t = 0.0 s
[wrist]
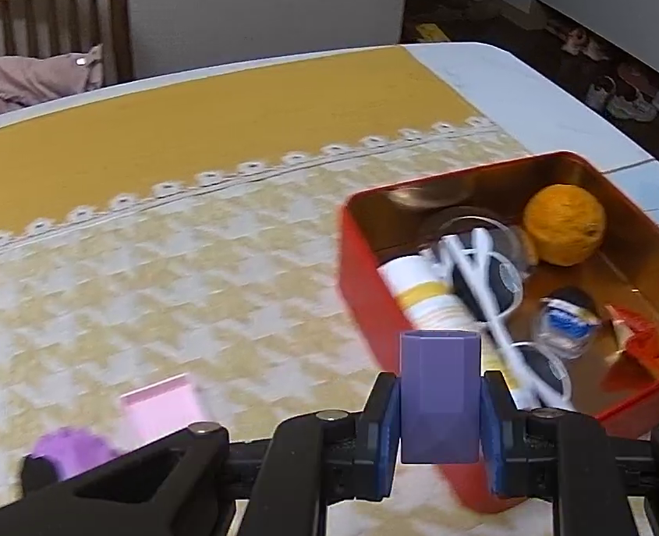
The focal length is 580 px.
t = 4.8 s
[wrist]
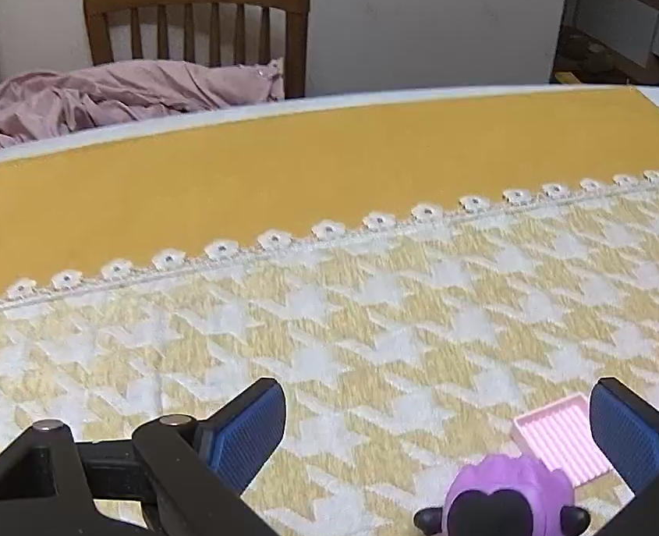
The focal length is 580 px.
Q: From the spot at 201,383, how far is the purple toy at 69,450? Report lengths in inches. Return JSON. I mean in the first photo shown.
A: {"result_in": 4}
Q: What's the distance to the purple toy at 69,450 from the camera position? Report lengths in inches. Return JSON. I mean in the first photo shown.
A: {"result_in": 9}
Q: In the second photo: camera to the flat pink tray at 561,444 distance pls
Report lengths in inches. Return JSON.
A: {"result_in": 10}
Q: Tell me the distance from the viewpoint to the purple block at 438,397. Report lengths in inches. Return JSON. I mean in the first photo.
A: {"result_in": 6}
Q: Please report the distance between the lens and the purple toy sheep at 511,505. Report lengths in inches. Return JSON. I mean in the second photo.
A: {"result_in": 7}
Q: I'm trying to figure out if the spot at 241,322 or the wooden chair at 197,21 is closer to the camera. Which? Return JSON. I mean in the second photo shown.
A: {"result": "spot at 241,322"}
